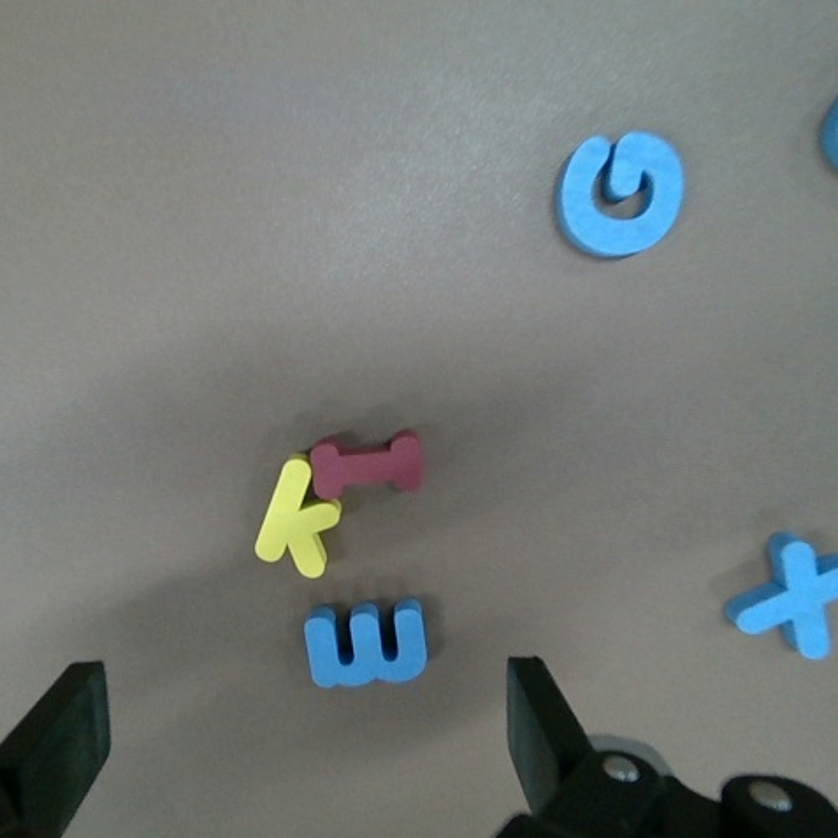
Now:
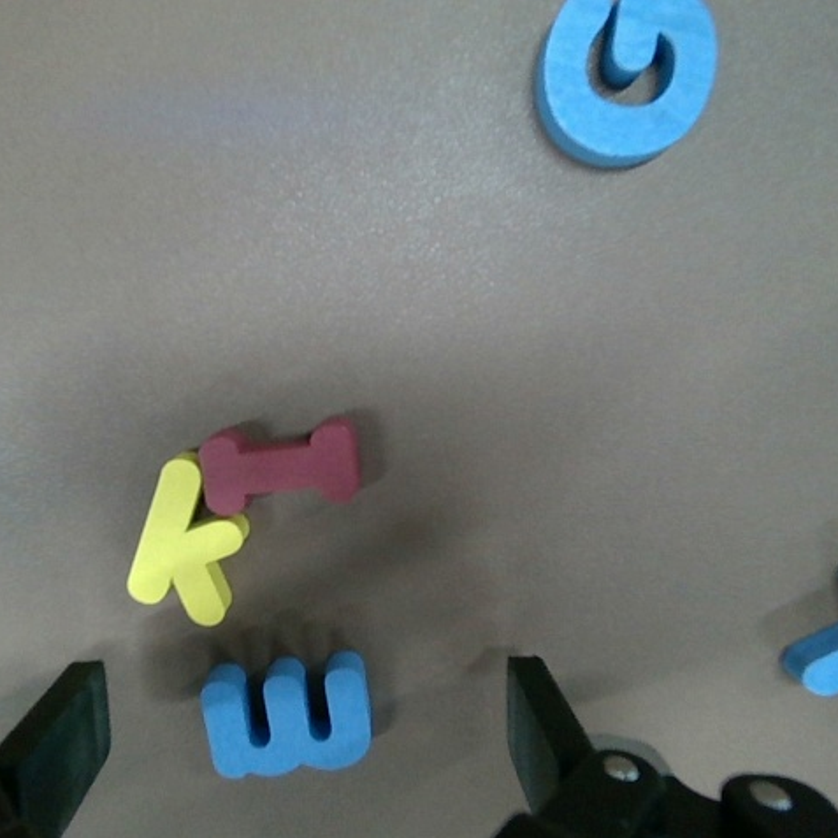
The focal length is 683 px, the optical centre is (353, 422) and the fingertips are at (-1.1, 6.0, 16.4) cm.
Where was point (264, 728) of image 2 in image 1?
[350, 652]
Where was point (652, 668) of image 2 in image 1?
[630, 614]
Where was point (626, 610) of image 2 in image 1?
[612, 572]
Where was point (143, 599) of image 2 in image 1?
[266, 559]
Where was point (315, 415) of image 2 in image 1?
[392, 428]
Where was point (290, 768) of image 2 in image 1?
[368, 681]
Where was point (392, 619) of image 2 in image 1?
[444, 576]
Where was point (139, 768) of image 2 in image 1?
[251, 681]
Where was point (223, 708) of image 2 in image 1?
[320, 637]
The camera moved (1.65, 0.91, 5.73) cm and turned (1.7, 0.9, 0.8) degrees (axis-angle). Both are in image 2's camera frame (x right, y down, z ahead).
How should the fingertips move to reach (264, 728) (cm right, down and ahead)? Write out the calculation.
Match in image 1: (350, 652)
Lens distortion: small
Without the rotation = (350, 652) rotated by (-1.7, -0.9, -0.8) degrees = (343, 675)
Shift in x = 343 − 264 = 79 px
Pixels from centre = 343 − 353 = -10 px
Depth = (focal length × move right − pixels from centre × move ahead) / shift = (683 × 1.65 − (-10) × 5.73) / 79 = (1126.95 − (-57.3)) / 79 = 1184.25 / 79 = 15.0 cm
Right of the camera = (x − centre x) × depth / focal length = (264 − 353) × 15.0 / 683 = -2.0 cm
Down from the camera = (y − centre y) × depth / focal length = (728 − 422) × 15.0 / 683 = 6.7 cm
Offset = (right, down, depth) − fingertips = (-2.0, 6.7, 15.0) − (-1.1, 6.0, 16.4) = (-0.9, 0.7, -1.4) cm
Between the fingers? yes
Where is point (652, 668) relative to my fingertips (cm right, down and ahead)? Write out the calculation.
Match in image 1: (630, 614)
Lens distortion: small
Without the rotation = (630, 614) rotated by (-1.7, -0.9, -0.8) degrees = (623, 631)
Shift in y = 631 − 668 = -37 px
Pixels from centre = 631 − 422 = 209 px
Depth = (focal length × move down − pixels from centre × move ahead) / shift = (683 × 0.91 − 209 × 5.73) / (-37) = (621.53 − 1197.57) / (-37) = -576.04 / (-37) = 15.6 cm
Right of the camera = (x − centre x) × depth / focal length = (652 − 353) × 15.6 / 683 = 6.8 cm
Down from the camera = (y − centre y) × depth / focal length = (668 − 422) × 15.6 / 683 = 5.6 cm
Offset = (right, down, depth) − fingertips = (6.8, 5.6, 15.6) − (-1.1, 6.0, 16.4) = (7.9, -0.4, -0.8) cm
Between the fingers? no
